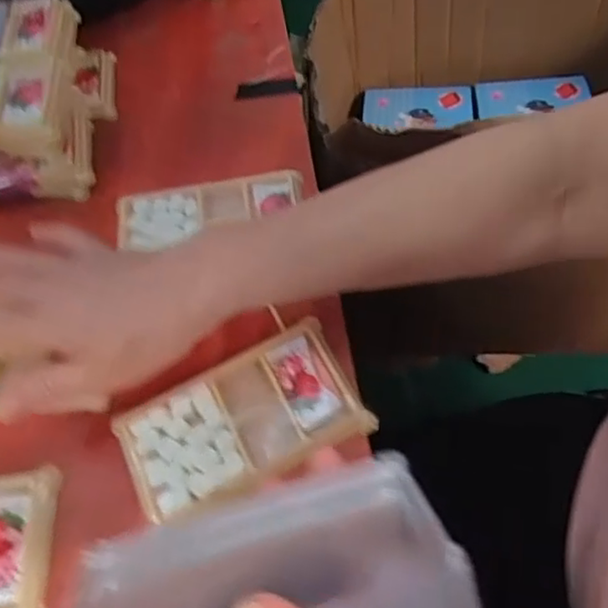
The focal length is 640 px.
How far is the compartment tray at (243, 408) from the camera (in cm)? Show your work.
Edges: (132, 483), (345, 375)
Actual size ≈ 14.1 cm
Size in pixels = sqrt((345 - 132)^2 + (483 - 375)^2) = 239 px
Depth = focal length * actual size / size in pixels = 640 * 14.1 / 239 = 37.8 cm
